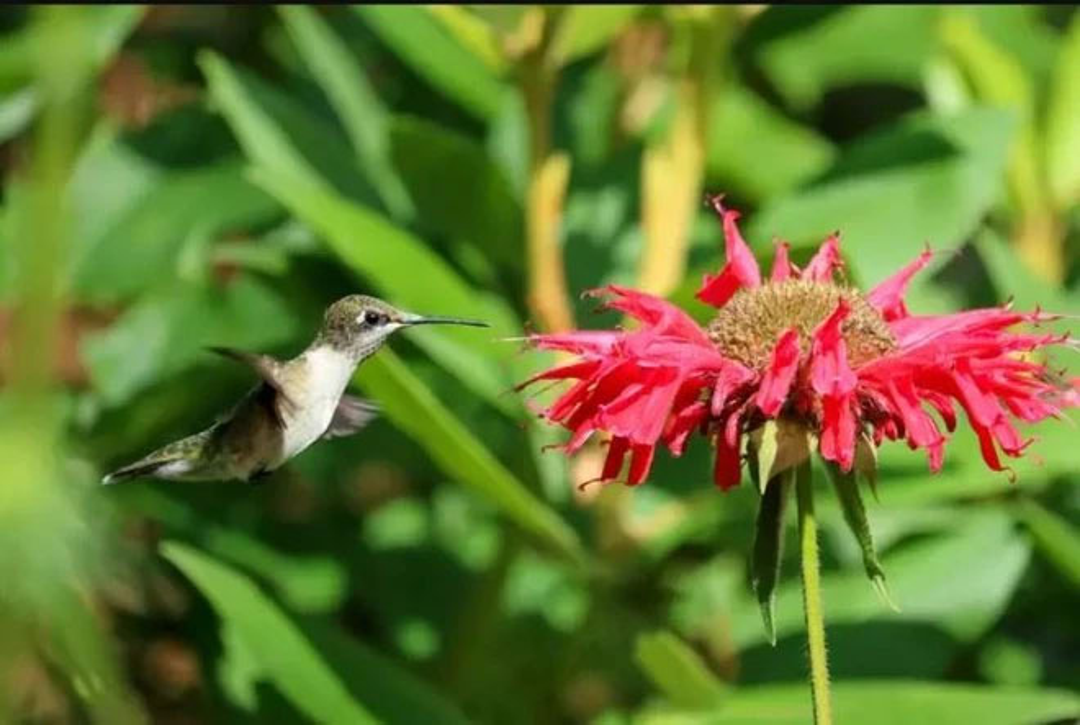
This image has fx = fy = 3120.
how far is it the red bee balm flower @ (801, 369) to the hummingbird @ (288, 400)
(in millimetres) A rough figure will do. Format: JSON

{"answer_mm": 91}

Camera-to-hummingbird @ (288, 400) range (millimetres)? A rough figure will do. Format: JSON

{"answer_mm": 548}

Ranking the spot at (666, 475) and the red bee balm flower @ (801, 369) by distance from the camera, which comes out farther? Format: JSON

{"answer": "spot at (666, 475)"}

What's the distance from my viewpoint to the spot at (40, 459) (millimetres)? A rough figure will do. Format: JSON

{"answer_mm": 330}

depth of the spot at (563, 499)
(in millimetres) A rough figure will do. Format: JSON

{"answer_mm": 786}

distance from camera to the spot at (354, 241) (millimetres)? A rough figure will do. Format: JSON

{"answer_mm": 715}

Please determine how far apart the spot at (563, 499) and the spot at (40, 459) are. (in millimetres) A rough figure will do. Format: JSON

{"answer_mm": 460}

